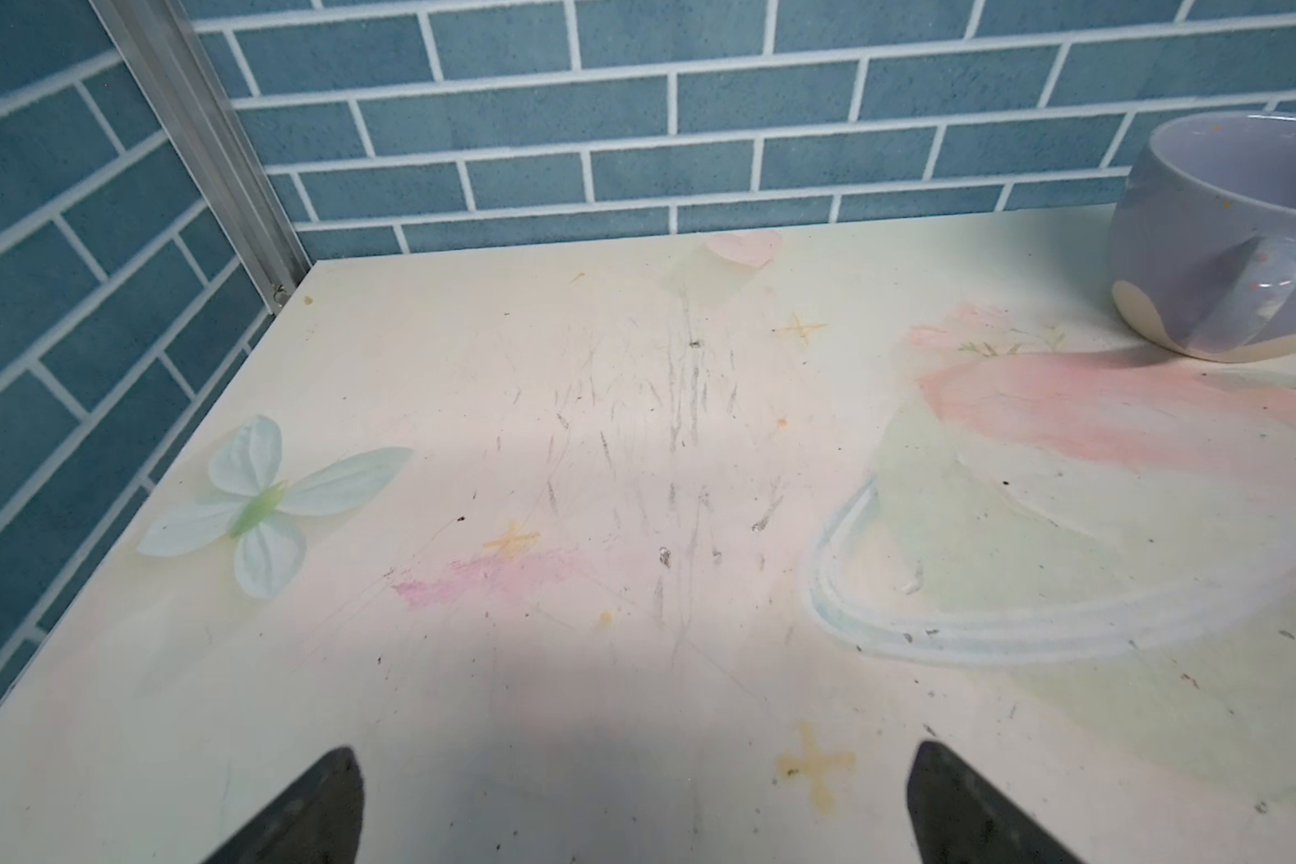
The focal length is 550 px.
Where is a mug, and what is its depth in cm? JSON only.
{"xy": [1278, 212], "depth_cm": 21.7}
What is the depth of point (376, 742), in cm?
18.9
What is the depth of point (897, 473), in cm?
24.7
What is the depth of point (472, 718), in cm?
19.2
